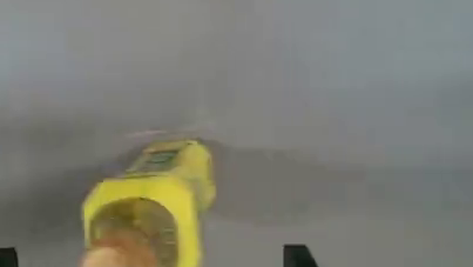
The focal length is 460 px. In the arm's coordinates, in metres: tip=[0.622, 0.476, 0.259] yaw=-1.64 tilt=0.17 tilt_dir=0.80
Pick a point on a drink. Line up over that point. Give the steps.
Drink: at (149, 218)
Where the gripper would land: (183, 196)
Gap right in the picture ≈ -0.015 m
Gap up in the picture ≈ -0.007 m
Picture right, in the arm's axes = (cos(yaw), sin(yaw)) = (cos(-1.64), sin(-1.64)) = (-0.069, -0.998)
Picture up, in the arm's axes = (-sin(yaw), cos(yaw)) = (0.998, -0.069)
Move = gap right × picture right + gap up × picture up = -0.015 × (-0.069, -0.998) + (-0.007) × (0.998, -0.069) = (-0.006, 0.015) m
New position = tip + move = (0.622, 0.476) + (-0.006, 0.015) = (0.616, 0.491) m
Distance to move = √((-0.006)² + 0.015²) = 0.016 m
Already lined up (within 0.02 m)? 0.016 < 0.02, so yes
